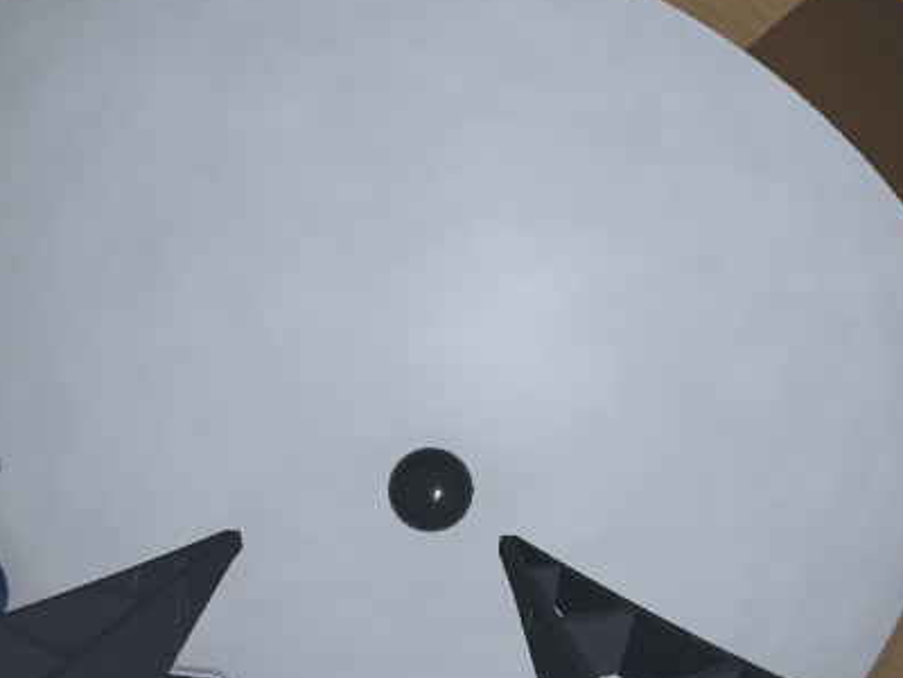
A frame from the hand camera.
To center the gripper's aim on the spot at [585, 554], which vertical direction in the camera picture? down
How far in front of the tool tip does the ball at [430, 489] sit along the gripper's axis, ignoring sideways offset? ~4.3 cm
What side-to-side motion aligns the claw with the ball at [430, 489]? right 1.8 cm
